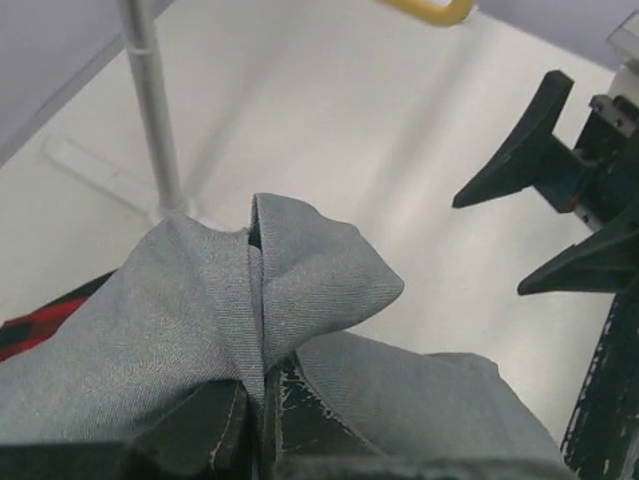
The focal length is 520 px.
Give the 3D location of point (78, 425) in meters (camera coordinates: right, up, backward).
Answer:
(-0.047, -0.036, -0.097)

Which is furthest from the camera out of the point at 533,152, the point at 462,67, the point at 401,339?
the point at 462,67

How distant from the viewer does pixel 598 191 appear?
40.5 cm

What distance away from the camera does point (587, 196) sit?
41.3 cm

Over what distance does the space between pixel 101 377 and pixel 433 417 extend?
111mm

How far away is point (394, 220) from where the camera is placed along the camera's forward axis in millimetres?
635

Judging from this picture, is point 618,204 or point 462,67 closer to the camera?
point 618,204

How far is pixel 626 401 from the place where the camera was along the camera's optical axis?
0.556 m

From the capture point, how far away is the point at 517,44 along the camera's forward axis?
79.8 centimetres

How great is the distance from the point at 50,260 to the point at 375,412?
52.2 centimetres

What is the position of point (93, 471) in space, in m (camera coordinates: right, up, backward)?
(-0.014, -0.014, -0.031)

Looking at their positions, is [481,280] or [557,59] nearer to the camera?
[481,280]

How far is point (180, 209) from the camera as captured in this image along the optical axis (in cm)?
57.1

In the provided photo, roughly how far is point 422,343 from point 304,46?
0.452m

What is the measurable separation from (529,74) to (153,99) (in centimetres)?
57.3

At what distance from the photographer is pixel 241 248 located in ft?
0.392

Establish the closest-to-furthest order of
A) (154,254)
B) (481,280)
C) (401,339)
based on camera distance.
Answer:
(154,254)
(401,339)
(481,280)

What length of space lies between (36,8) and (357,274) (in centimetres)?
65.9

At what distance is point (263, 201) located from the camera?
12.9 centimetres

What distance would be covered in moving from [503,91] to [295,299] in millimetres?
723

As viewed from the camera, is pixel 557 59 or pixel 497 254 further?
pixel 557 59

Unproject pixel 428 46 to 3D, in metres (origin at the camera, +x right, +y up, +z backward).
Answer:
(0.158, 0.282, -0.777)

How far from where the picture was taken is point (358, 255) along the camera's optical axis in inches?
5.06
